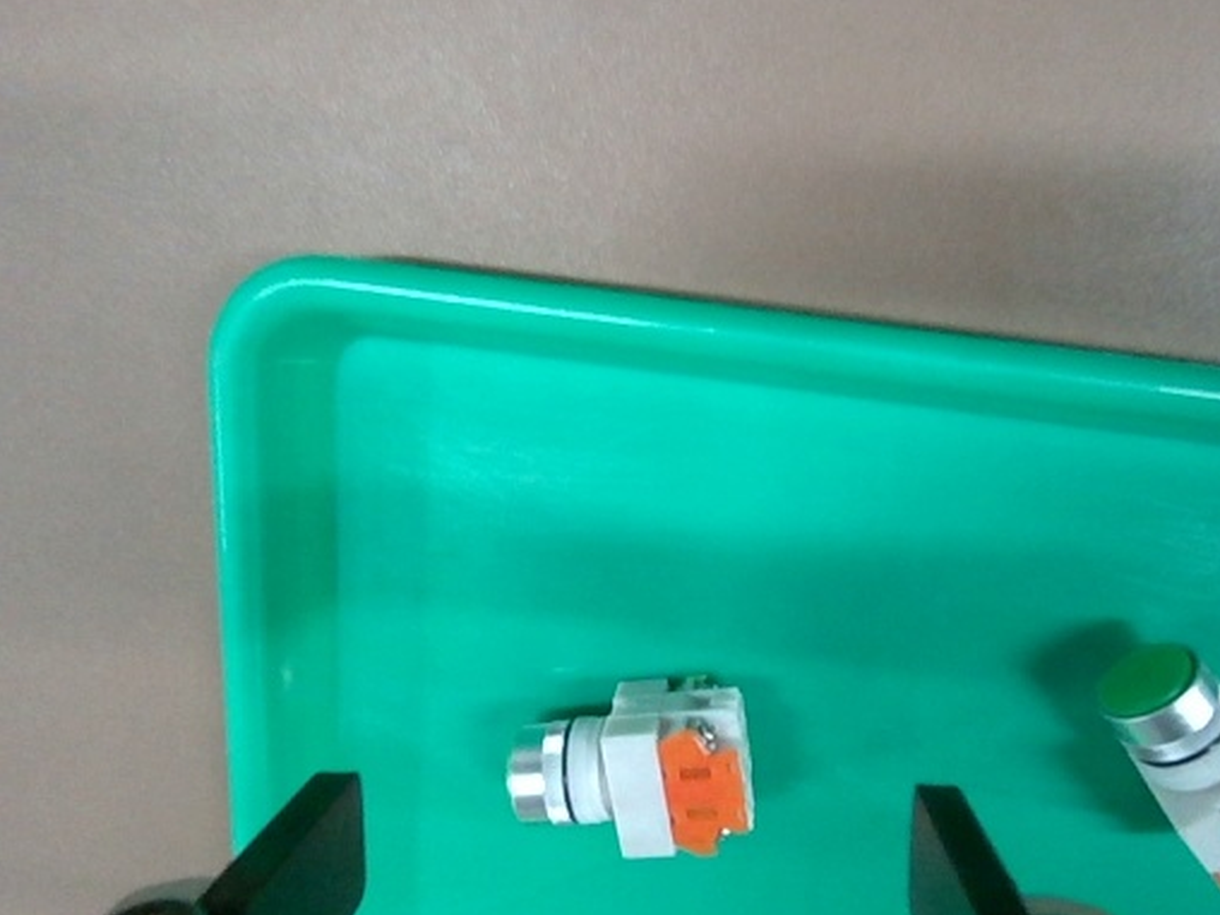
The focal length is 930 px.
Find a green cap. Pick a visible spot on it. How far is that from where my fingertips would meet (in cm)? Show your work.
Where the fingertips would meet: pixel (638, 837), depth ≈ 16.4 cm
Green cap: pixel (1151, 678), depth ≈ 22.2 cm
Forward = object depth - fingertip depth = 22.2 - 16.4 = 5.8 cm
Right of the fingertips ≈ 11.9 cm
Down from the fingertips ≈ -1.6 cm
Distance = sqrt(forward^2 + right^2 + down^2) = sqrt(5.8^2 + 11.9^2 + (-1.6)^2) = 13.3 cm
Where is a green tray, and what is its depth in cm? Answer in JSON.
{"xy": [510, 498], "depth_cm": 24.4}
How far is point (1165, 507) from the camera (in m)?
0.228
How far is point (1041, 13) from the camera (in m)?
0.200
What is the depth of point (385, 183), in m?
0.223
